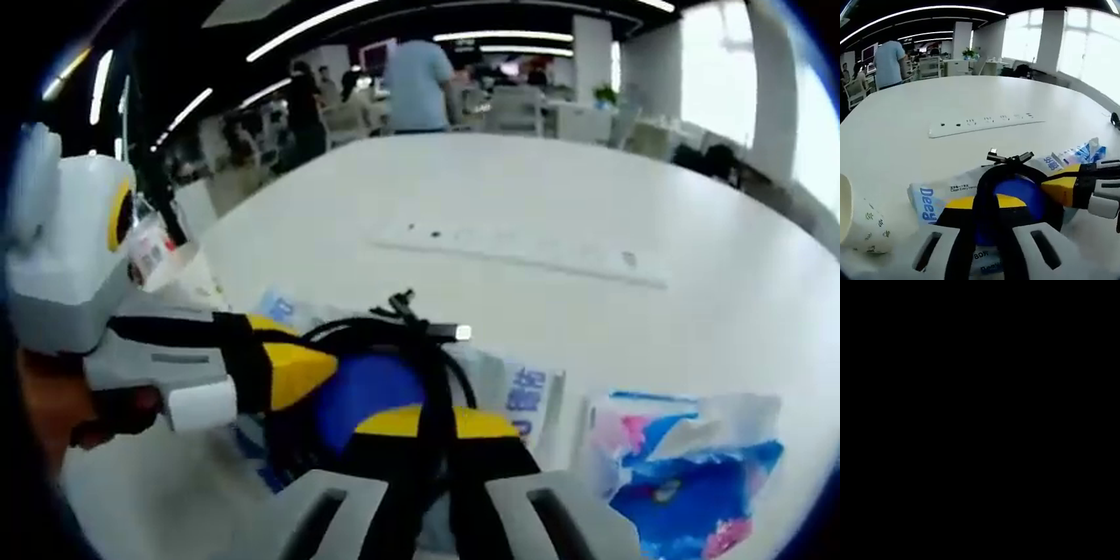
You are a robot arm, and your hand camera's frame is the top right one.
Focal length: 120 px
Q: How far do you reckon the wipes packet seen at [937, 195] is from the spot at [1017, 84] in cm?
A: 69.2 centimeters
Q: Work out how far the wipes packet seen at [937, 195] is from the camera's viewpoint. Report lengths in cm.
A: 12.3 centimeters
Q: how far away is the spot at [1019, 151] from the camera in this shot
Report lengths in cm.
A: 20.6 centimeters
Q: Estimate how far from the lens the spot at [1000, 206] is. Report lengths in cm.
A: 8.1 centimeters
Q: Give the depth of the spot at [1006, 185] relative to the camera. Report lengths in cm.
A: 14.3 centimeters
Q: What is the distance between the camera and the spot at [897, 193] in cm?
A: 12.7 centimeters
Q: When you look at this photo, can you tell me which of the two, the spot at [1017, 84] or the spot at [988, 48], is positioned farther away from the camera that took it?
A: The spot at [988, 48]
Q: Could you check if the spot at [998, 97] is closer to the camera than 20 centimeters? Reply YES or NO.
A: NO
